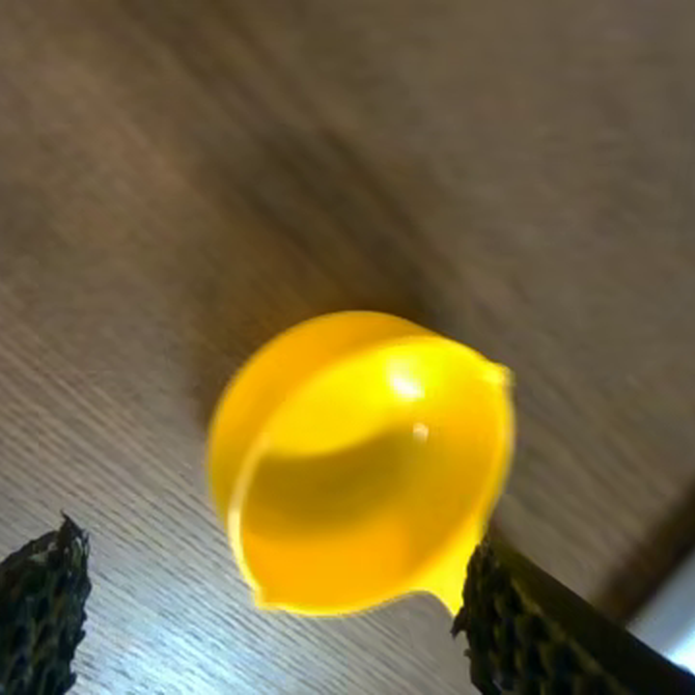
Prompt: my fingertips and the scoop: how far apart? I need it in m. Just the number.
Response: 0.065

